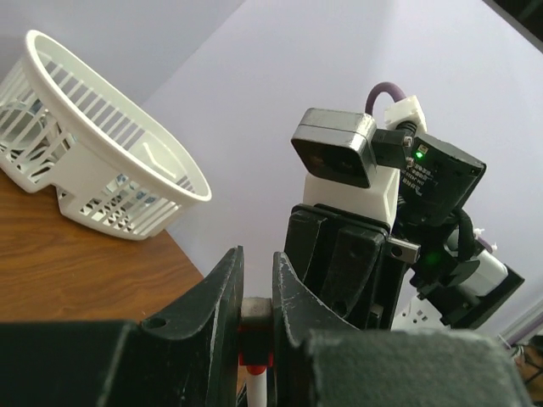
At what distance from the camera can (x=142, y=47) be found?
762 mm

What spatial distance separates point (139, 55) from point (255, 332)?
835mm

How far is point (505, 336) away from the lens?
71.8 centimetres

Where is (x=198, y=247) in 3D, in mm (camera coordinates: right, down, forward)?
(-208, 108, 872)

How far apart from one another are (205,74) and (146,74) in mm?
151

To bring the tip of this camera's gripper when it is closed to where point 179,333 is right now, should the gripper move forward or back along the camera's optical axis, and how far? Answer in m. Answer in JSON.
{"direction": "back", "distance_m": 0.084}

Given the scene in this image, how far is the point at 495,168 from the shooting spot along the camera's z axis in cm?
74.4

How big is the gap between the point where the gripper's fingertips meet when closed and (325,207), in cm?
7.5

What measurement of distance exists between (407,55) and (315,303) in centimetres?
85.7

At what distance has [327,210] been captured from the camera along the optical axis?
0.204m

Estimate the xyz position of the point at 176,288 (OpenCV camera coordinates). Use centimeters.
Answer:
(-20.0, 16.4, 65.5)

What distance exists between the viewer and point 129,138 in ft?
2.611

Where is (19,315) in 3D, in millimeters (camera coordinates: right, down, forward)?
(-278, 118, 353)

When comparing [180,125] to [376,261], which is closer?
[376,261]

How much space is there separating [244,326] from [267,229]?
729mm

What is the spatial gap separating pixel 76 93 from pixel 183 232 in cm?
40.2

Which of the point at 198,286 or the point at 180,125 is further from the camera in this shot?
the point at 180,125

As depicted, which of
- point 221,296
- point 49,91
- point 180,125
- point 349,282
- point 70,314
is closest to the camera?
point 221,296

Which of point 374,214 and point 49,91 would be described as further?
point 49,91

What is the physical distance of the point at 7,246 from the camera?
0.402 meters

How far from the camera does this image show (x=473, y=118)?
0.757 m

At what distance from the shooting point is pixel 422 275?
11.51 inches

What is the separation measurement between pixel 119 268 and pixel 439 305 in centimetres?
51.1

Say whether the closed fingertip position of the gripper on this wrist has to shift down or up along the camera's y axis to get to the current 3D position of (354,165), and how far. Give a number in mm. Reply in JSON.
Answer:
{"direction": "up", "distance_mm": 46}

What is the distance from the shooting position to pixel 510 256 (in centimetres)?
73.0

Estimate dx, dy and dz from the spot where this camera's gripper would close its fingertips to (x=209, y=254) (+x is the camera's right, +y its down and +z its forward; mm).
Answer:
(-169, 103, 718)

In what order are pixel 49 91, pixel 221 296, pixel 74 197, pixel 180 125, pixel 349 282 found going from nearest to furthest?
pixel 221 296 < pixel 349 282 < pixel 49 91 < pixel 74 197 < pixel 180 125
